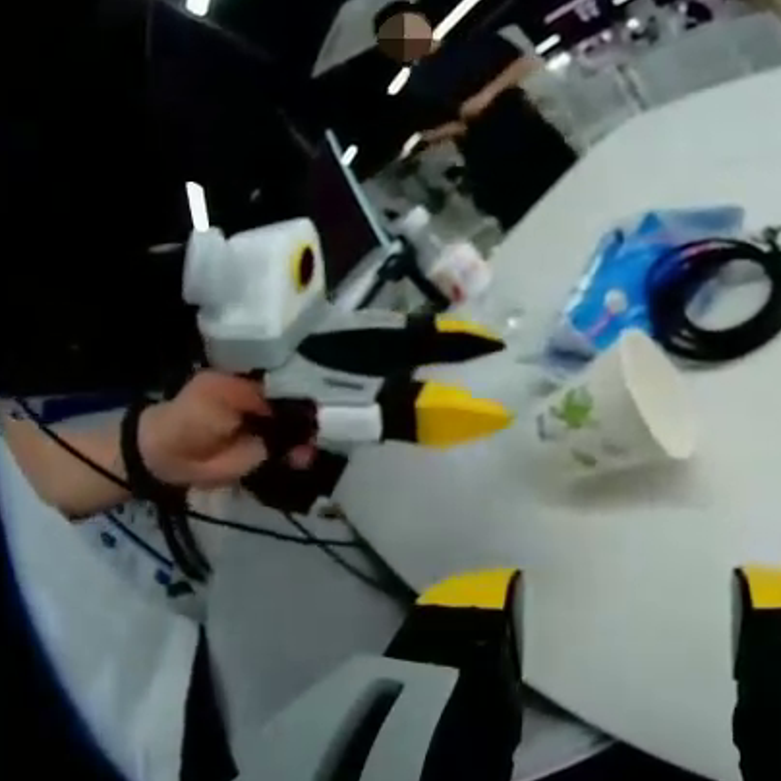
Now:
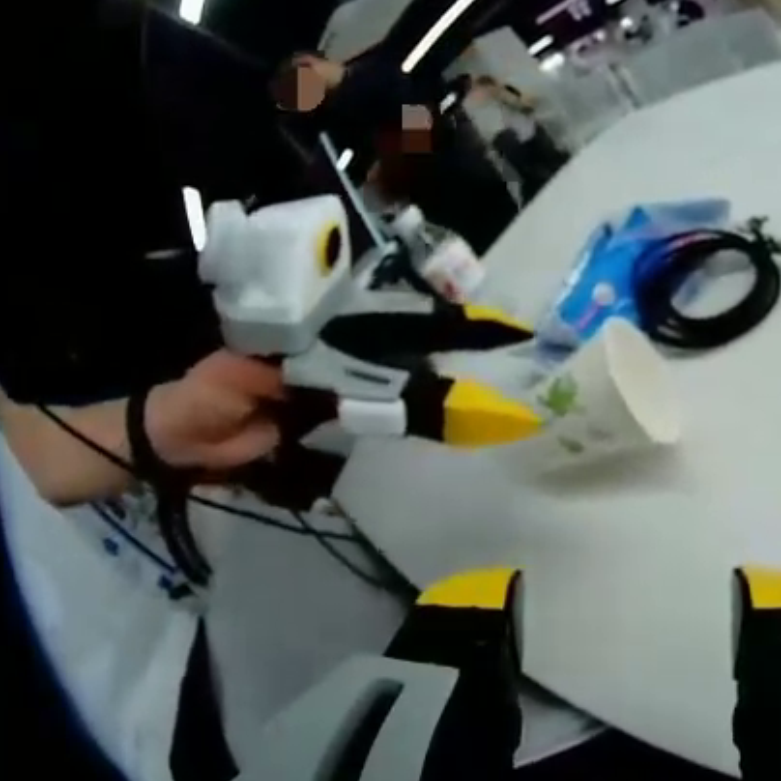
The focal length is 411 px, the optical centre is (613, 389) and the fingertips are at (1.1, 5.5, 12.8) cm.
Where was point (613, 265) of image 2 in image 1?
[625, 272]
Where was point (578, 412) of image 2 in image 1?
[593, 426]
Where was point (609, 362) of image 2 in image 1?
[625, 374]
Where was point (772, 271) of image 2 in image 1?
out of view
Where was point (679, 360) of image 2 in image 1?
[694, 372]
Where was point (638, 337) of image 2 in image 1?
[653, 348]
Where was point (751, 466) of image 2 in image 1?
[767, 481]
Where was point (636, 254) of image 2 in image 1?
[651, 261]
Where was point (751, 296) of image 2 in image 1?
[766, 308]
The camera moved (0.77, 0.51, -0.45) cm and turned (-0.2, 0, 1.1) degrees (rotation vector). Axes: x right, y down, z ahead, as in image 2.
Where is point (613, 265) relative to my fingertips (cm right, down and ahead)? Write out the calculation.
In image 1: (625, 272)
Lens distortion: small
With the camera's turn undone = (625, 272) rotated by (0.2, 0, -1.1) degrees = (623, 270)
Disparity in x = 623 − 613 = 10 px
Pixels from centre = 623 − 613 = 10 px
Depth = (focal length × move right − pixels from centre × move ahead) / disparity = (411 × 0.77 − 10 × (-0.45)) / 10 = (316.47 − (-4.5)) / 10 = 320.97 / 10 = 32.1 cm
Right of the camera ≈ 0.1 cm
Down from the camera ≈ -10.0 cm
Offset = (right, down, depth) − fingertips = (0.1, -10.0, 32.1) − (1.1, 5.5, 12.8) = (-1.0, -15.5, 19.3) cm
Between the fingers? no
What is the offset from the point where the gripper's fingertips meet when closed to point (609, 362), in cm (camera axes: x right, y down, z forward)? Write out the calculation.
In image 1: (625, 374)
Lens distortion: small
With the camera's turn undone = (625, 374) rotated by (0.2, 0, -1.1) degrees = (625, 372)
Disparity in x = 625 − 609 = 16 px
Pixels from centre = 625 − 613 = 12 px
Depth = (focal length × move right − pixels from centre × move ahead) / disparity = (411 × 0.77 − 12 × (-0.45)) / 16 = (316.47 − (-5.4)) / 16 = 321.87 / 16 = 20.1 cm
Right of the camera = (x − centre x) × depth / focal length = (609 − 613) × 20.1 / 411 = -0.2 cm
Down from the camera = (y − centre y) × depth / focal length = (362 − 389) × 20.1 / 411 = -1.3 cm
Offset = (right, down, depth) − fingertips = (-0.2, -1.3, 20.1) − (1.1, 5.5, 12.8) = (-1.3, -6.8, 7.3) cm
Between the fingers? no
